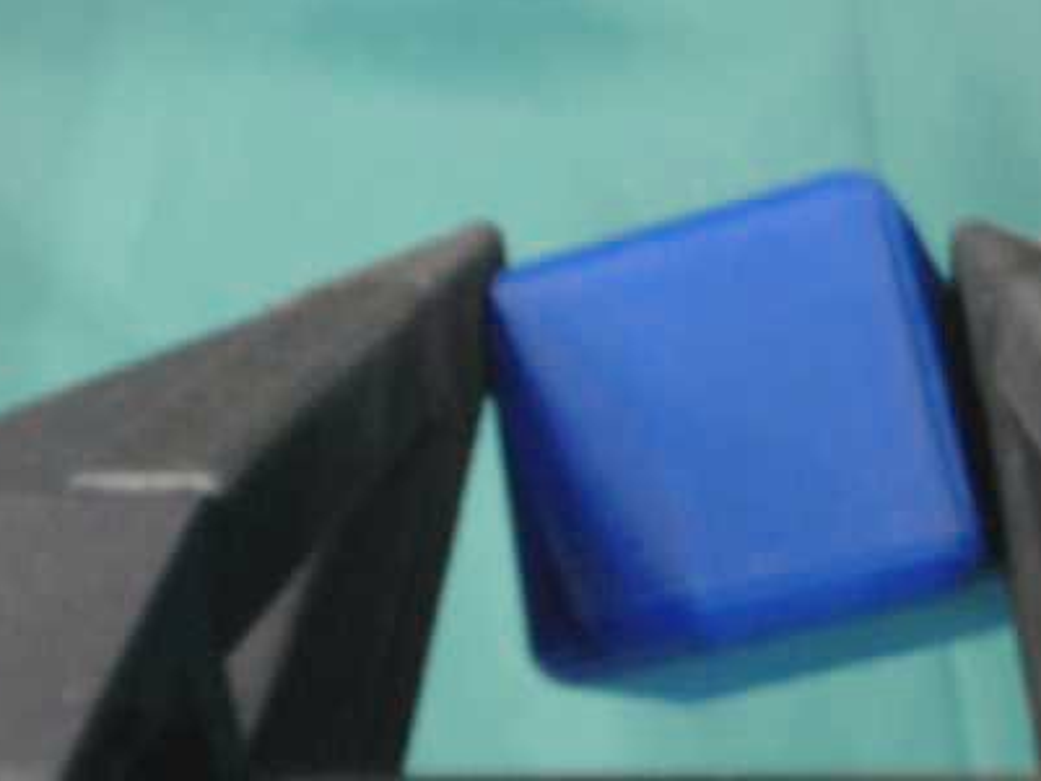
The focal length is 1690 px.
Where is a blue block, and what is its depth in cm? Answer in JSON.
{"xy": [735, 424], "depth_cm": 13.5}
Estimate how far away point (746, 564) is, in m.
0.133
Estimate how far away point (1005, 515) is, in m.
0.131
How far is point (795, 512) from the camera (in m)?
0.132
